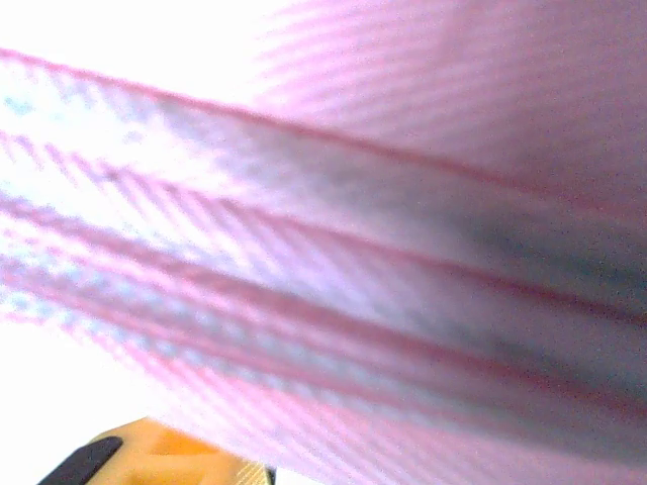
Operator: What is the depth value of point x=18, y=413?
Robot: approx. 17.6 cm
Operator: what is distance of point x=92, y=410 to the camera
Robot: approx. 16.5 cm
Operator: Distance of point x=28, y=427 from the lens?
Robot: approx. 17.4 cm
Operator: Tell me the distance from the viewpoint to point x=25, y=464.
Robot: approx. 17.2 cm
